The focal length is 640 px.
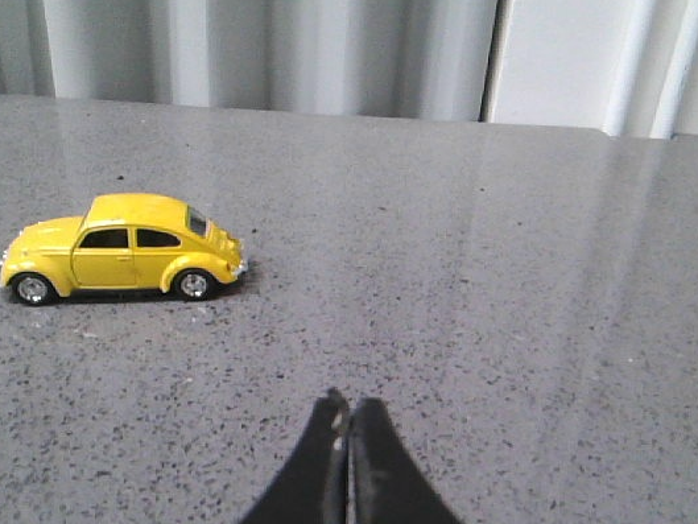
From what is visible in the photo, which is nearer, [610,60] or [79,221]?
[79,221]

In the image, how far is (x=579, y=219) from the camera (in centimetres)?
43.6

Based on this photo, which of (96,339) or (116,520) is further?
(96,339)

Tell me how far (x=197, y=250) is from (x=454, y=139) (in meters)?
0.355

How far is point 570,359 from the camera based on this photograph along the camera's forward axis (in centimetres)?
28.5

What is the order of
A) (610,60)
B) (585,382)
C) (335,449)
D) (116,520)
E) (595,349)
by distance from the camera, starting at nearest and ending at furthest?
(335,449), (116,520), (585,382), (595,349), (610,60)

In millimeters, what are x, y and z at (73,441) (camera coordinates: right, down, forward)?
(-93, 61, 219)

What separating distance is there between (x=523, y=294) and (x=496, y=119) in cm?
36.5

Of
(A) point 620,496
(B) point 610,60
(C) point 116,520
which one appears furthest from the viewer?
(B) point 610,60

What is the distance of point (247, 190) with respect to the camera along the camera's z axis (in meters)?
0.443

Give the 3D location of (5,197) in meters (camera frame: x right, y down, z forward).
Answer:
(-0.211, -0.040, 0.402)

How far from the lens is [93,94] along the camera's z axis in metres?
0.657

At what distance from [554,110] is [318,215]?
35.2 centimetres

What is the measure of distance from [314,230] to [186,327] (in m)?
0.126

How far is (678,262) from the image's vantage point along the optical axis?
1.265 ft

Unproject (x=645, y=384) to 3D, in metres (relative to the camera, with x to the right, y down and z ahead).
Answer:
(0.124, 0.051, 0.271)

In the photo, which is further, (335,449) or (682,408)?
(682,408)

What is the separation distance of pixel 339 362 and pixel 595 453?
103 mm

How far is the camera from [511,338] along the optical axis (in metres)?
0.296

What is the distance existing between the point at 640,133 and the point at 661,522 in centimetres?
52.8

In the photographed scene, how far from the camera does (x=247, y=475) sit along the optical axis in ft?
0.691

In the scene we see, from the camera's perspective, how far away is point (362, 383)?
25.8cm

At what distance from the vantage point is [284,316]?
301 mm
